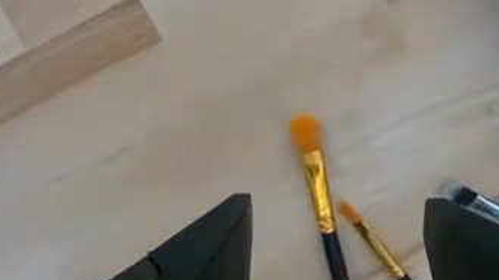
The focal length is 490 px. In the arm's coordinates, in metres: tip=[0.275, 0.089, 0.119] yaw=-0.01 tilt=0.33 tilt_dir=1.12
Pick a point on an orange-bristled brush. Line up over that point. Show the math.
Orange-bristled brush: at (306, 127)
Where the gripper would land: (282, 160)
Offset right in the picture ≈ 0.011 m
Offset up in the picture ≈ 0.015 m
Picture right, in the arm's axes = (cos(yaw), sin(yaw)) = (cos(-0.01), sin(-0.01)) = (1.000, -0.010)
Picture up, in the arm's axes = (-sin(yaw), cos(yaw)) = (0.010, 1.000)
Move = offset right × picture right + offset up × picture up = 0.011 × (1.000, -0.010) + 0.015 × (0.010, 1.000) = (0.011, 0.015) m
Target = tip + move = (0.275, 0.089) + (0.011, 0.015) = (0.286, 0.104) m
Length of the move = √(0.011² + 0.015²) = 0.019 m
Already lined up (within 0.02 m)? 0.019 < 0.02, so yes
